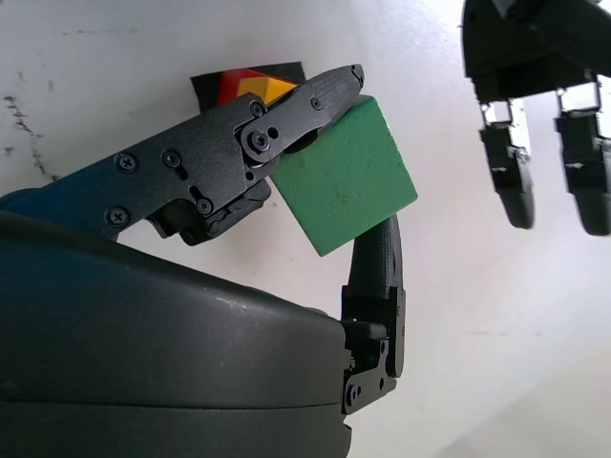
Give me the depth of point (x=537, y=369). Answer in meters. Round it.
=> 0.59 meters
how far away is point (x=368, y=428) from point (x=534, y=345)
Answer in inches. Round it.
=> 11 inches
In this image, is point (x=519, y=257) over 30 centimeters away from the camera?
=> Yes
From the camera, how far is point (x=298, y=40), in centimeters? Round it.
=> 28 centimeters
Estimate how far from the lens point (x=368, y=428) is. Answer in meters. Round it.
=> 0.49 meters
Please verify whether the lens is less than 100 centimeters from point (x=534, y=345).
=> Yes
